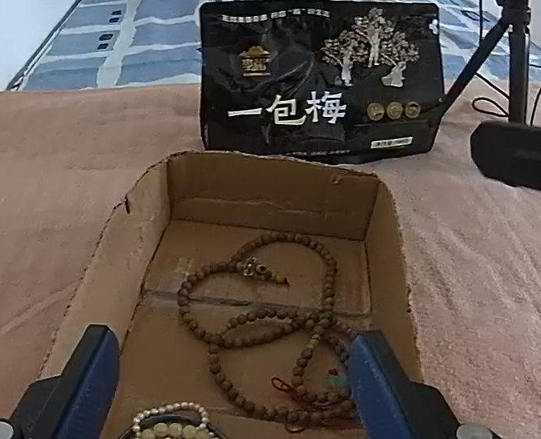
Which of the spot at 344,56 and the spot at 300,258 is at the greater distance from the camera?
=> That would be the spot at 344,56.
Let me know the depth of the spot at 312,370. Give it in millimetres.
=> Roughly 286 mm from the viewpoint.
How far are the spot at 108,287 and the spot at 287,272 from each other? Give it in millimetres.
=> 126 mm or so.
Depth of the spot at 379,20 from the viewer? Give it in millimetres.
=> Roughly 423 mm from the viewpoint.
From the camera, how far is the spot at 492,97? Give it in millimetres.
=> It's roughly 616 mm from the lens.
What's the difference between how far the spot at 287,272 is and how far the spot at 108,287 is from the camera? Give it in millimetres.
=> The spot at 287,272 sits 66 mm further back.
